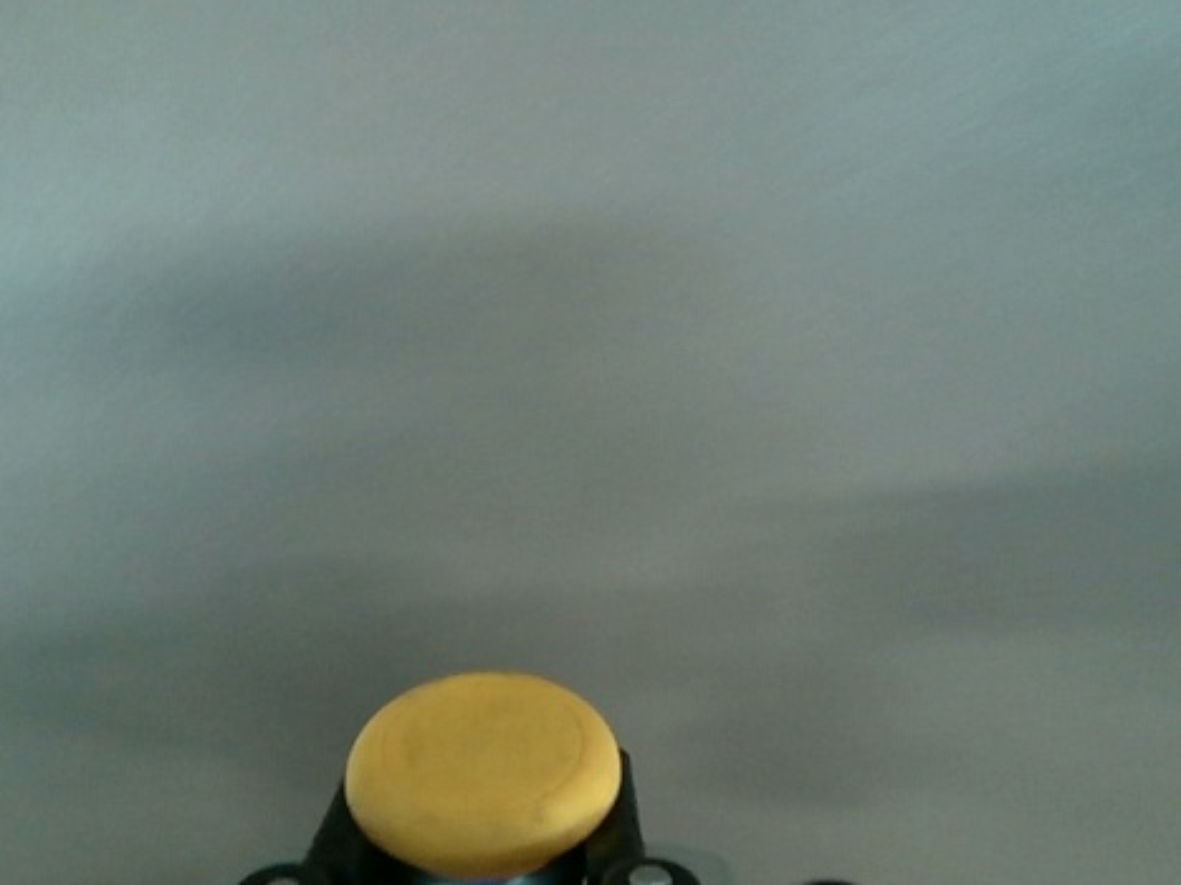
How wide is the button at [484, 772] from the gripper's point of view? [mm] Tell me briefly. Answer: 40 millimeters
Distance of the button at [484, 772] from the lens? [mm] Tell me briefly. Answer: It's 140 millimeters away.
